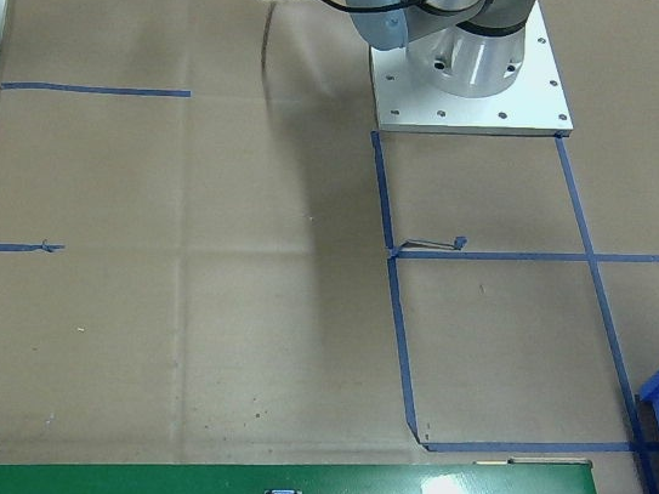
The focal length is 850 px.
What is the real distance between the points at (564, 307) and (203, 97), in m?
0.52
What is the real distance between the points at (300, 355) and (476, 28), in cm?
46.5
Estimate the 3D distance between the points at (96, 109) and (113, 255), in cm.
22.7
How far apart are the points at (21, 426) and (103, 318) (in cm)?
14.7
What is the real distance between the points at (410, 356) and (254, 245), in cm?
22.2
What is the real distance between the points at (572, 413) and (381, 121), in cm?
43.4
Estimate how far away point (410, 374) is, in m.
0.91
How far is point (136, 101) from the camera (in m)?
1.08
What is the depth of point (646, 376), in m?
0.91
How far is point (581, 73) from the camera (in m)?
1.15
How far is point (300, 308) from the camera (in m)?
0.94
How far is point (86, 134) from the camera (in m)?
1.05
